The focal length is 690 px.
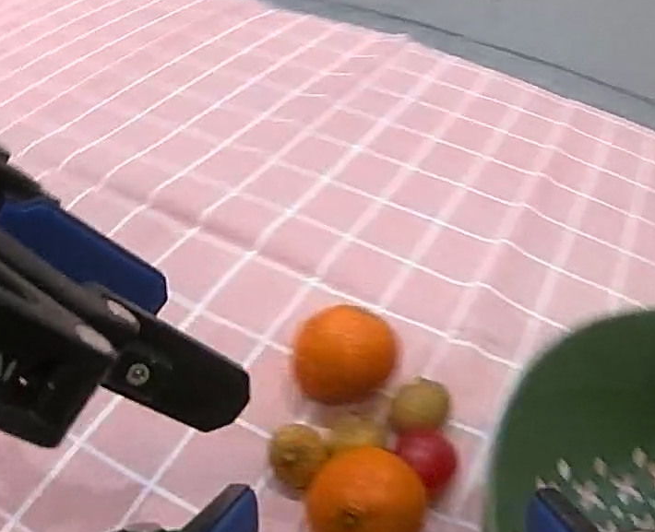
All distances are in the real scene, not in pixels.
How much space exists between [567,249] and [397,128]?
0.161 m

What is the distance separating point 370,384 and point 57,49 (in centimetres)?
46.3

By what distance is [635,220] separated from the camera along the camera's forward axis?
446 mm

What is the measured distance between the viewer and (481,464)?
0.288 m

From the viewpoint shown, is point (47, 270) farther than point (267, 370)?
No

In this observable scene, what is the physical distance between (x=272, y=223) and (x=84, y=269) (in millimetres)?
219

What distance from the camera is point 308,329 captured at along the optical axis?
0.294 metres

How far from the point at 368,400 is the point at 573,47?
5.116ft

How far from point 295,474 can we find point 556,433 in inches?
4.13

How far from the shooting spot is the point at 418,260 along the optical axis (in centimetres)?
38.9

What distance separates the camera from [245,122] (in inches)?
19.24

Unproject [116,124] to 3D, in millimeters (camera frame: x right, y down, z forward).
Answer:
(-152, -103, 477)

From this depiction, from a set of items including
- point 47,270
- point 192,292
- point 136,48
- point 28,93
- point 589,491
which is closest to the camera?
point 47,270

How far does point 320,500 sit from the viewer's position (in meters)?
0.236

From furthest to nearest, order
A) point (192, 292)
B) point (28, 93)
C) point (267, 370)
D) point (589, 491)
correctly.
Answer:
point (28, 93), point (192, 292), point (267, 370), point (589, 491)

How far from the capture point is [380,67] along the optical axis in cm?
58.0

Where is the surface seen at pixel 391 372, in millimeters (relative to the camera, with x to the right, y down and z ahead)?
(27, 45, 292)

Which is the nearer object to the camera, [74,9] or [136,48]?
[136,48]

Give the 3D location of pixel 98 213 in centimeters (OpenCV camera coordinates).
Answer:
(-13.6, -3.3, 39.6)

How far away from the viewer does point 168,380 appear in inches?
5.86

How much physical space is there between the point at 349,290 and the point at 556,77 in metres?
1.469

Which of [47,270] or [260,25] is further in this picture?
[260,25]

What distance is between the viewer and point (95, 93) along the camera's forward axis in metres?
0.511
